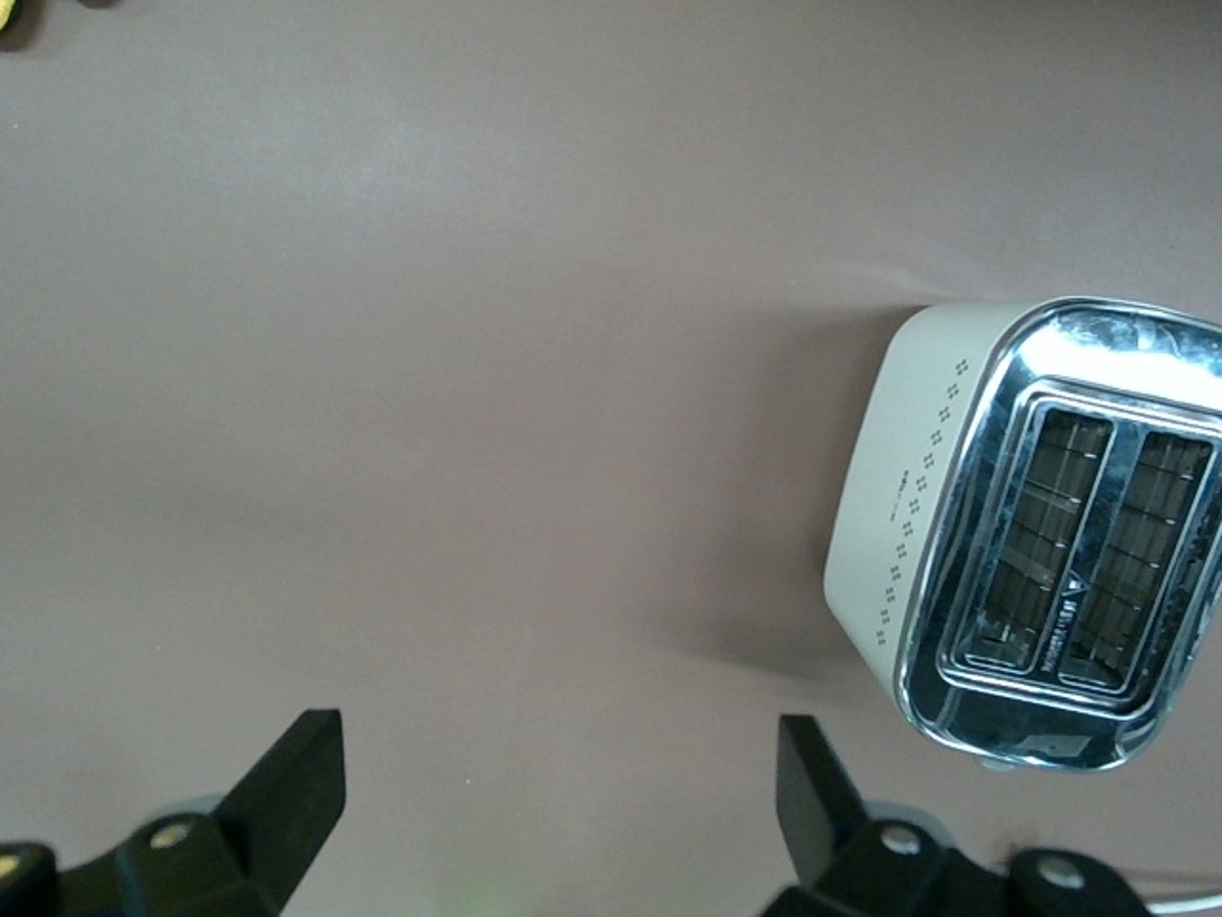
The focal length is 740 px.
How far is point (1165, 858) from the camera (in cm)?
59.9
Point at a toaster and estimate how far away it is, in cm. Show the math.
Position in the image: (1020, 581)
Opposite edges: (1010, 763), (1040, 304)
Size in the image = √((1040 − 1010)² + (763 − 304)²) = 460 px
Actual size ≈ 24.3 cm
Depth = focal length × actual size ÷ size in the image = 740 × 24.3 ÷ 460 = 39.1 cm
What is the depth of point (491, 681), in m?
0.584
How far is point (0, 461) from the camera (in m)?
0.559
